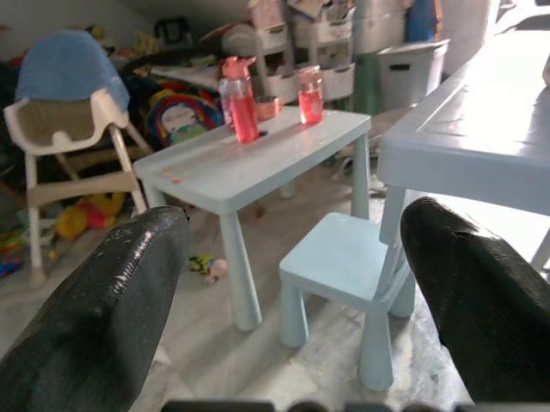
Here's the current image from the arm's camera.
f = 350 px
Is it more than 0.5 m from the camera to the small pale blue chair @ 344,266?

Yes.

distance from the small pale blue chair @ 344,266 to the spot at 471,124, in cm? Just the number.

56.6

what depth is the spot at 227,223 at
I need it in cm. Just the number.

91.9

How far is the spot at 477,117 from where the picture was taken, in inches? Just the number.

14.3

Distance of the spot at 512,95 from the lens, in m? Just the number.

0.425

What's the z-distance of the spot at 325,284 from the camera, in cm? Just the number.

82.0

